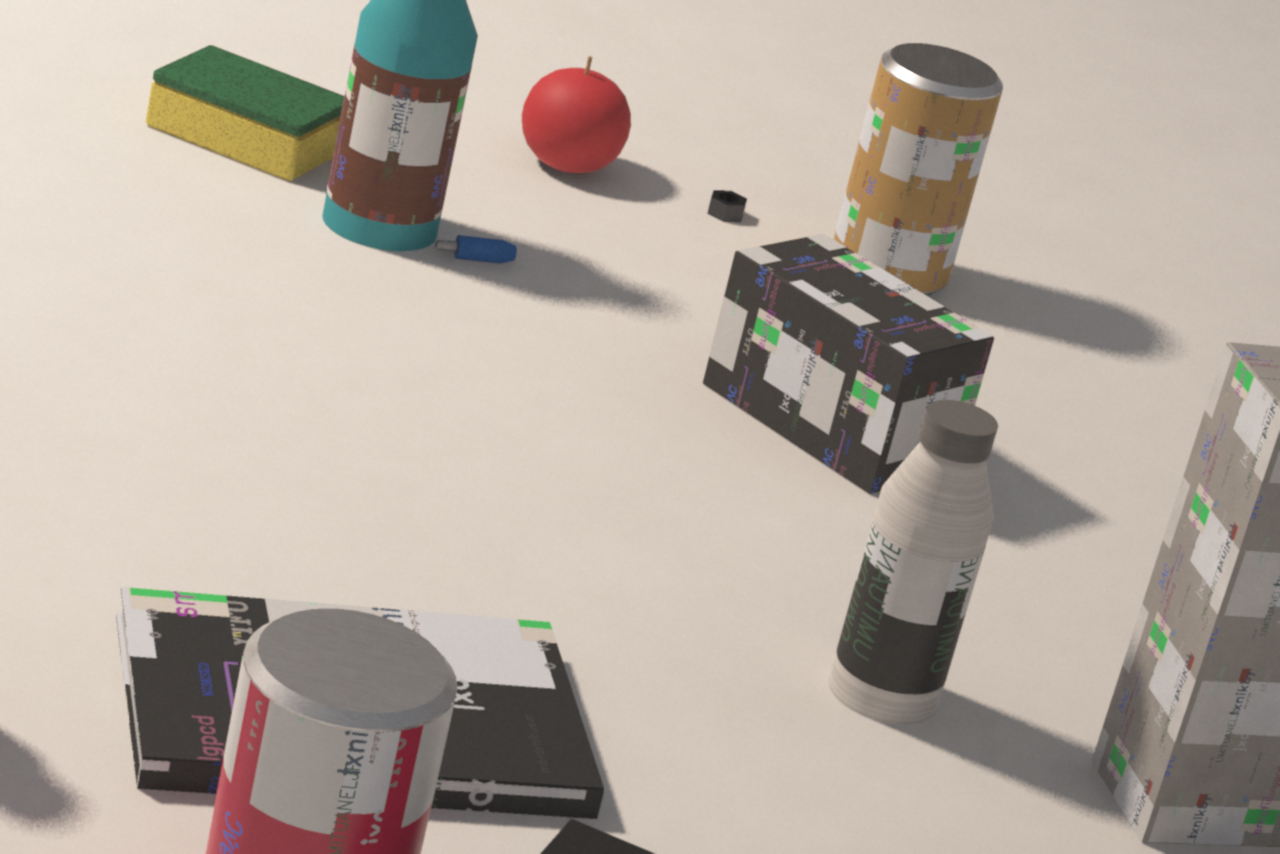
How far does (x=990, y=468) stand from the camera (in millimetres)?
1671

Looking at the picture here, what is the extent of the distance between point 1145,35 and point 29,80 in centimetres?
82.0

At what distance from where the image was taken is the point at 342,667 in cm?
116.9

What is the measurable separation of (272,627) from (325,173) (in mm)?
665

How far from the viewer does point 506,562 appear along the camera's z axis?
4.875ft

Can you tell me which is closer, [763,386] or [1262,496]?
[1262,496]

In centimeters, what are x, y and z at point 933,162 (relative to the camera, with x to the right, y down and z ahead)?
(15.3, -13.8, 179.4)

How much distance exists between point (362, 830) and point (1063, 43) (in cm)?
122.1

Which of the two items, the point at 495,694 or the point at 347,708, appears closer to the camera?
the point at 347,708

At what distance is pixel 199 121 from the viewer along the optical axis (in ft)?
5.919

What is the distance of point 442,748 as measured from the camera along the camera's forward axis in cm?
118.1

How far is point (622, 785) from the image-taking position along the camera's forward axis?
1348 millimetres

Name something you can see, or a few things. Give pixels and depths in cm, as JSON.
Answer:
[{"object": "can", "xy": [919, 162], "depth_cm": 179.4}, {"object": "plug", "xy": [479, 249], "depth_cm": 175.0}]

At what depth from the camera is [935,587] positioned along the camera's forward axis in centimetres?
140.5

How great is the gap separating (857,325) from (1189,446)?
0.231 m

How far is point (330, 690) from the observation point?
3.788ft

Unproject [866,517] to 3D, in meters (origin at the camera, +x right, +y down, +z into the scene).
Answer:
(0.105, 0.042, 1.596)

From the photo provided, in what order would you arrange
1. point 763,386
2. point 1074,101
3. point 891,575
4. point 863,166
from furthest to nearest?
point 1074,101, point 863,166, point 763,386, point 891,575
